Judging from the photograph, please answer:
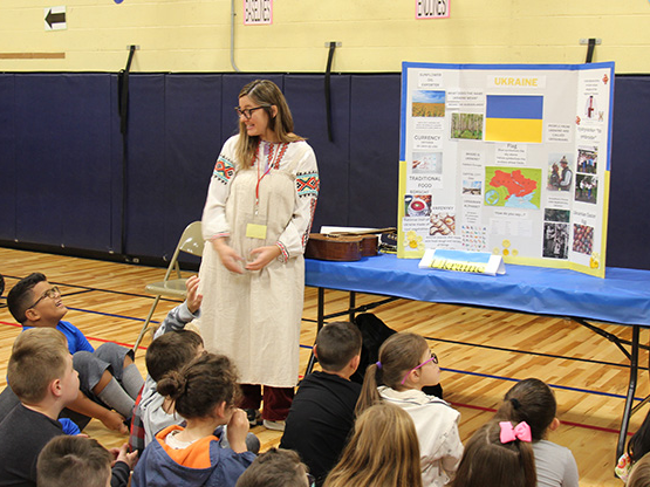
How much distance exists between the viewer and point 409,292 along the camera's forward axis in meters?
3.87

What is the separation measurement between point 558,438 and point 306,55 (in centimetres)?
483

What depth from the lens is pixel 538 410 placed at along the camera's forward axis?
247 cm

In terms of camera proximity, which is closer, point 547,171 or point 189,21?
point 547,171

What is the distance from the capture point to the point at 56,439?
2075 millimetres

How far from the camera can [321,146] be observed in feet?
25.0

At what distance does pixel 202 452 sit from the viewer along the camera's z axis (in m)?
2.34

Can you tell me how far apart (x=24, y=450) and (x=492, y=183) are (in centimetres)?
250

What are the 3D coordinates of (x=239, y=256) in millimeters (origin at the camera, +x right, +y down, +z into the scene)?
(-405, 64, 3965)

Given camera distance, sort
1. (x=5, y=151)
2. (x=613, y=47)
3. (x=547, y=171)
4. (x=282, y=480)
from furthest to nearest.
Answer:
1. (x=5, y=151)
2. (x=613, y=47)
3. (x=547, y=171)
4. (x=282, y=480)

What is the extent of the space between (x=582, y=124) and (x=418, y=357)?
1592 millimetres

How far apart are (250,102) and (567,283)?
1.67 m

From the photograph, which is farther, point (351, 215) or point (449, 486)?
point (351, 215)

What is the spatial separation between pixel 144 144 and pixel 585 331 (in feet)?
15.9

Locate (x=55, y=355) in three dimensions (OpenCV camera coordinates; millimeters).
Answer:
(-839, 349, 2635)

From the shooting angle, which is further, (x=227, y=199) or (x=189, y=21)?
(x=189, y=21)

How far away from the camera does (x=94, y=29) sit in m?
8.96

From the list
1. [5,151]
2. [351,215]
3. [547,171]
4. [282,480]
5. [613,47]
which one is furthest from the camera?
[5,151]

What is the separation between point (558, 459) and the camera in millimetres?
2466

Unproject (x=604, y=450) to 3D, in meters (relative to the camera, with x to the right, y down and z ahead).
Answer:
(1.28, 0.95, 3.77)

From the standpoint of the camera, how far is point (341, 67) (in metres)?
7.54

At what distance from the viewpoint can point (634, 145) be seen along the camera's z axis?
621cm

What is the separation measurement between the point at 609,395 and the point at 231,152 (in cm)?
249
